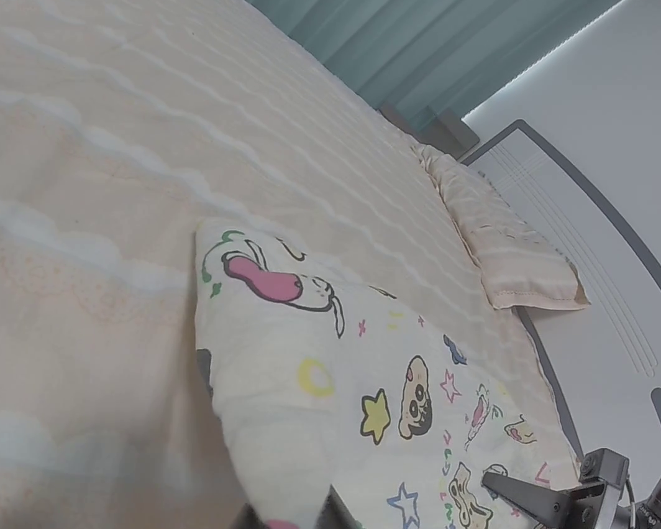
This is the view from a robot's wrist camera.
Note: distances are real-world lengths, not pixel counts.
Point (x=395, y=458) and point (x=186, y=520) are 8.8 cm apart.
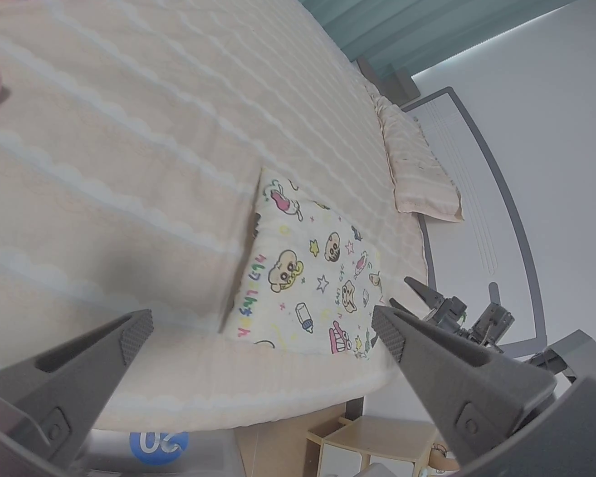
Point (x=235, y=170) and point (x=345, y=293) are 23.4 cm apart.
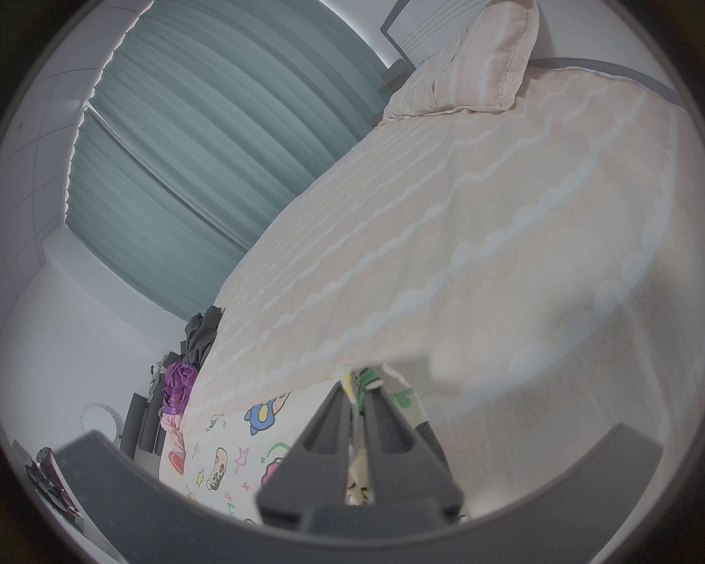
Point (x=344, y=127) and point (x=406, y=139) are 105.0 cm apart.
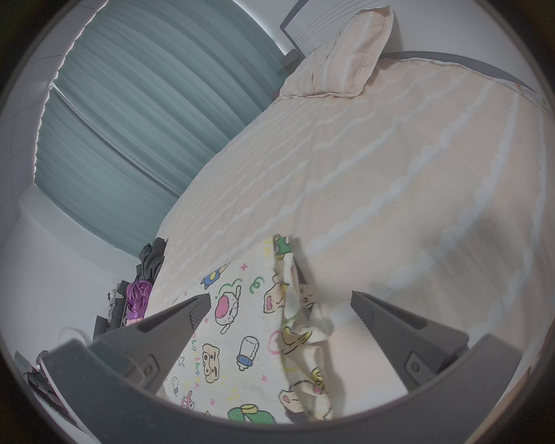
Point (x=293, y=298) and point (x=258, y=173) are 30.0 cm apart.
